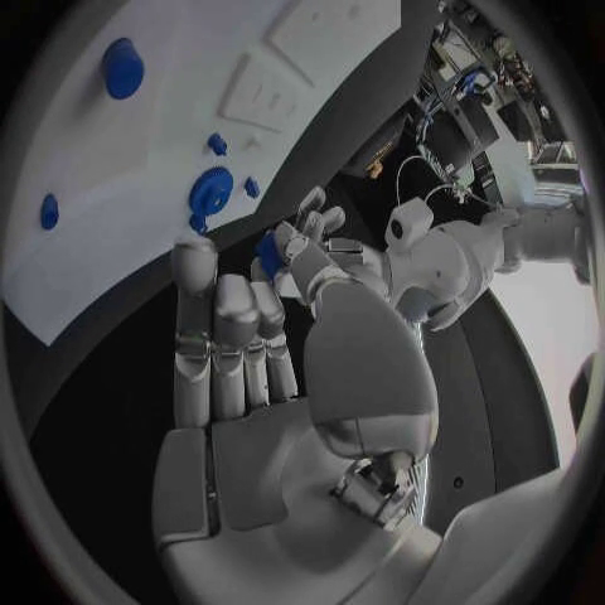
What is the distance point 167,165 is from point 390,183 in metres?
2.863

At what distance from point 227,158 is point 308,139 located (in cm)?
17.5

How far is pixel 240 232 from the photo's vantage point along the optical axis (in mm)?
382

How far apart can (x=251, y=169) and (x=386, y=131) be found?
149.2 cm

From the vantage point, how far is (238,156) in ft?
0.565

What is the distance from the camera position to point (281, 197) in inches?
15.95

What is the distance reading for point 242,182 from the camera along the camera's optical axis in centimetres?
22.3

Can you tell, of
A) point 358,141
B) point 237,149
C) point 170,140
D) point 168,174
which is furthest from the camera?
point 358,141

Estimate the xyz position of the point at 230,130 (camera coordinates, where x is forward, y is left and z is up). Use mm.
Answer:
(129, 67, 138)

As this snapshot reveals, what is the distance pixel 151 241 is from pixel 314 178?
452mm

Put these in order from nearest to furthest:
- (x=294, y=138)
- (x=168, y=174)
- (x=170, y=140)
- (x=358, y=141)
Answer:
1. (x=170, y=140)
2. (x=168, y=174)
3. (x=294, y=138)
4. (x=358, y=141)

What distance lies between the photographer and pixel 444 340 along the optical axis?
1.637 meters

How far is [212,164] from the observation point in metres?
0.150

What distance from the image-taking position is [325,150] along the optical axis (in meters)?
0.348

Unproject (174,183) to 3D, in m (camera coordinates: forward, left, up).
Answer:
(0.126, 0.121, 0.094)

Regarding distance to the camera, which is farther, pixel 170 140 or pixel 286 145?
pixel 286 145

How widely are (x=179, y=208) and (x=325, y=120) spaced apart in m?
0.268

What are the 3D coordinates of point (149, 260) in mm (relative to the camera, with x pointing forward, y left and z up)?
(171, 195, 44)

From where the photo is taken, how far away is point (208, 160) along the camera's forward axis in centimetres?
14.1

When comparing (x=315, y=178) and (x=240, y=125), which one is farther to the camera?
(x=315, y=178)

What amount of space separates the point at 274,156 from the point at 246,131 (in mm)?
90

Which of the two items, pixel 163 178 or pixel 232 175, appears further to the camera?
pixel 232 175

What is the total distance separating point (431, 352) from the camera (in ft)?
5.648
